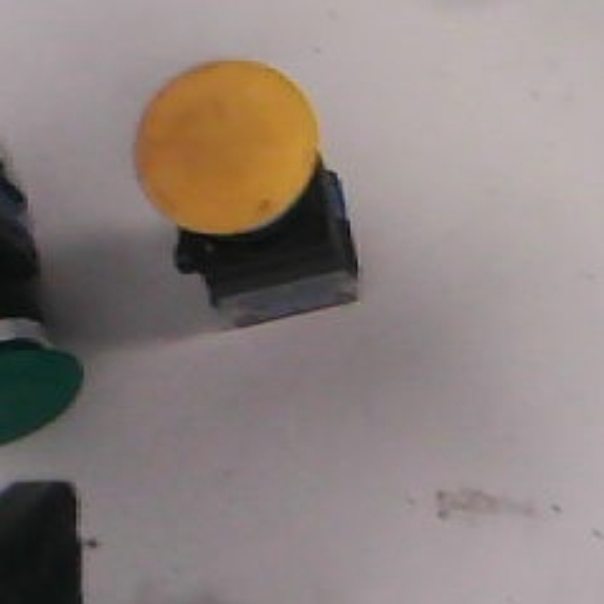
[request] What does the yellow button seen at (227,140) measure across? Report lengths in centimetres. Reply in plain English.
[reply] To fit around the yellow button seen at (227,140), the fingers should spread 3.5cm.
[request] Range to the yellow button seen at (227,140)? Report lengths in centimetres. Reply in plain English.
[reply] In camera coordinates, the yellow button seen at (227,140) has a depth of 23.6cm.
